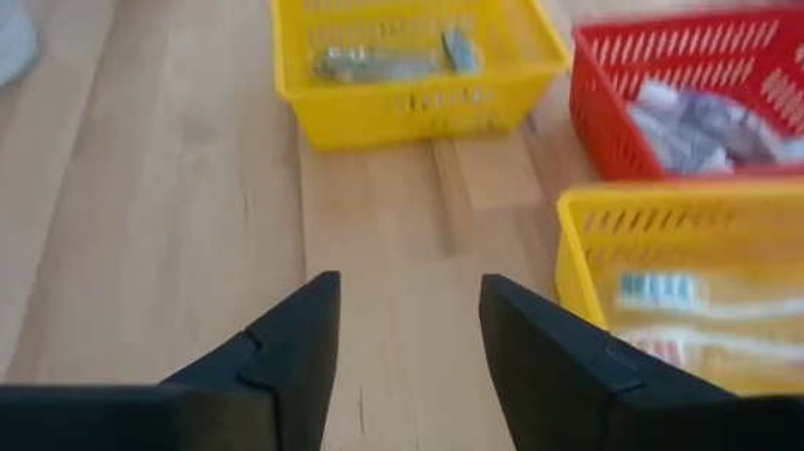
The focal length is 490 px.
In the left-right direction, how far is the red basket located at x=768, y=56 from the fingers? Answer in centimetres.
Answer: The lateral move that lines the hand up with the red basket located at x=768, y=56 is 23cm right.
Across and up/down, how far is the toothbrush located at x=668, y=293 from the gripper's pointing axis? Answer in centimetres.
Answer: Aligning the claw with the toothbrush located at x=668, y=293 in the gripper's own frame takes 12cm right and 5cm down.
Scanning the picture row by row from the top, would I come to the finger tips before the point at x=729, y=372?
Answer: Yes.
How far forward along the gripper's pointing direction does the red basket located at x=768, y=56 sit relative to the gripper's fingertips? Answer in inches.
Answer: To be level with the red basket located at x=768, y=56, the gripper must still advance 9in.
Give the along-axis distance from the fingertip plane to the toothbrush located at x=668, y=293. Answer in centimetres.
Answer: The gripper's remaining advance to be level with the toothbrush located at x=668, y=293 is 9cm.
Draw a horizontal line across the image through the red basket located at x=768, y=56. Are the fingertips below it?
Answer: Yes.
